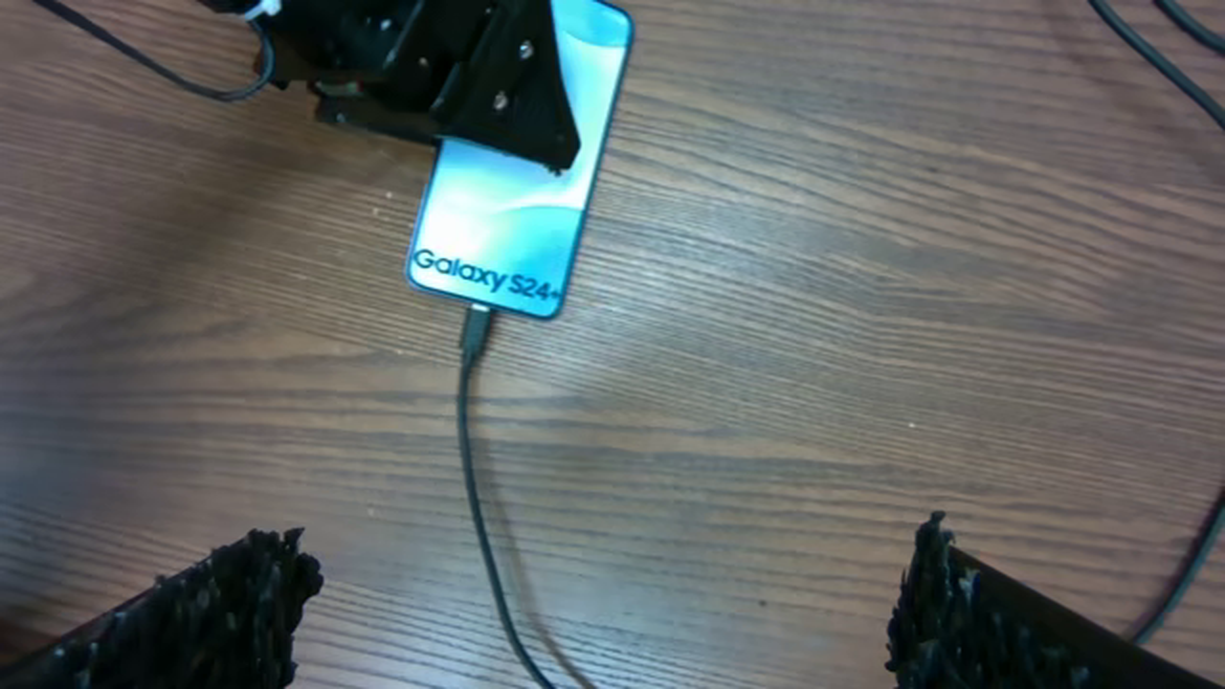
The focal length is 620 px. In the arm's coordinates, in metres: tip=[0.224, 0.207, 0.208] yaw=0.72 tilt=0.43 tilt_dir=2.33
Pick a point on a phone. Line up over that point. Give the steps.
Phone: at (504, 209)
Where the gripper would land: (616, 410)
Error right in the image ~ -0.055 m
Error up in the image ~ 0.099 m
Image right, in the arm's axes = (cos(yaw), sin(yaw)) = (cos(0.72), sin(0.72)) = (0.752, 0.659)
Image up, in the arm's axes = (-sin(yaw), cos(yaw)) = (-0.659, 0.752)
Move = error right * image right + error up * image up = -0.055 * (0.752, 0.659) + 0.099 * (-0.659, 0.752) = (-0.107, 0.038) m
Goal = tip + move = (0.224, 0.207) + (-0.107, 0.038) = (0.117, 0.245) m
Distance to move = sqrt((-0.107)**2 + 0.038**2) = 0.114 m
Lined up before the move (within 0.02 m)? 0.114 >= 0.02, so no
